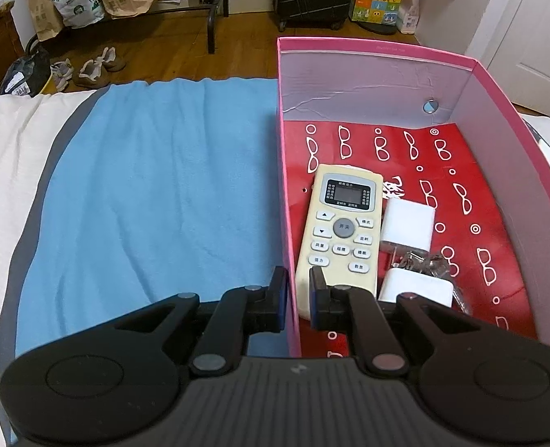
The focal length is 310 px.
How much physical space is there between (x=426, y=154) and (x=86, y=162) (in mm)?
361

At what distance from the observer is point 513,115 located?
0.638 ft

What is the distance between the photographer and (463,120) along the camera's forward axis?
0.895 ft

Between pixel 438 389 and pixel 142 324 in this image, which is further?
pixel 142 324

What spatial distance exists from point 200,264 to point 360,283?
124 millimetres

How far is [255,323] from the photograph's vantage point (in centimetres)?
9.7

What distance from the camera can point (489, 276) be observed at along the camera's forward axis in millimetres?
208

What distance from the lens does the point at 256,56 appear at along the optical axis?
111.9cm

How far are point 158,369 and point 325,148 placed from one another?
0.255 metres

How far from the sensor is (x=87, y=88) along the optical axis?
0.979m

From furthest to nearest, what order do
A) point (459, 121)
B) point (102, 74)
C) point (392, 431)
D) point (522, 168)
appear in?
point (102, 74), point (459, 121), point (522, 168), point (392, 431)

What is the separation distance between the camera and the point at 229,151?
0.297m

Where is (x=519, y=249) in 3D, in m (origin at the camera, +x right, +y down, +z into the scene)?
(0.211, 0.026, 0.204)

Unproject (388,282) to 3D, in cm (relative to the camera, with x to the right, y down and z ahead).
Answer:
(7.9, 4.2, 20.2)

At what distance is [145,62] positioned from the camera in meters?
1.082

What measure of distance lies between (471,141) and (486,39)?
44.11 inches

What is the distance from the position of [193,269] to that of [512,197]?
0.925 ft

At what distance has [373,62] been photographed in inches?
9.70

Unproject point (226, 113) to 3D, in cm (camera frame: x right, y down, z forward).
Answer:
(-5.5, -12.2, 32.6)

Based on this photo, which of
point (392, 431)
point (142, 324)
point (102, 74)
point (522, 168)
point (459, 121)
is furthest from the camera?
point (102, 74)

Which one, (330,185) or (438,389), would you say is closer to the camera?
(438,389)

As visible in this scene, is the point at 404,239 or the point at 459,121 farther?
the point at 459,121

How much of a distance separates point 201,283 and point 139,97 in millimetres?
263
